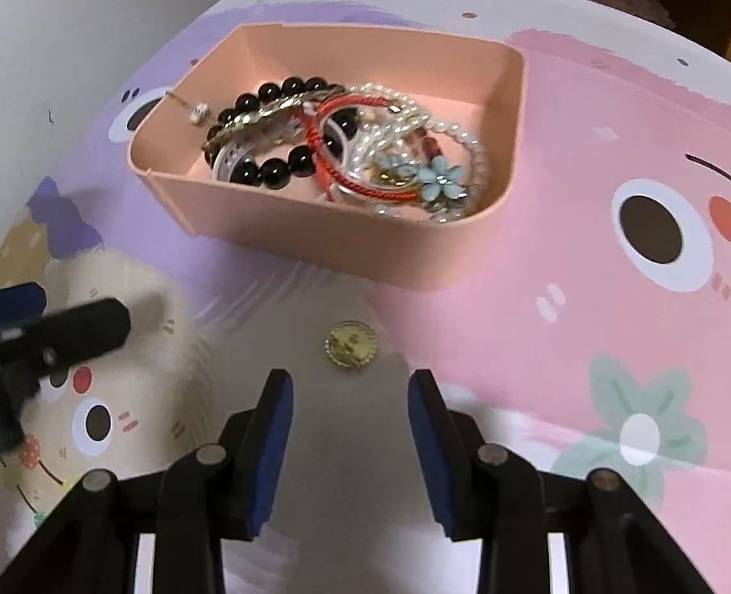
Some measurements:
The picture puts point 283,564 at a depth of 11.7 centimeters.
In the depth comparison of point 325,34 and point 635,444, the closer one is point 635,444.
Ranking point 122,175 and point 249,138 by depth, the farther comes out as point 122,175.
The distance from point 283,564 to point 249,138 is 18.9 centimeters.
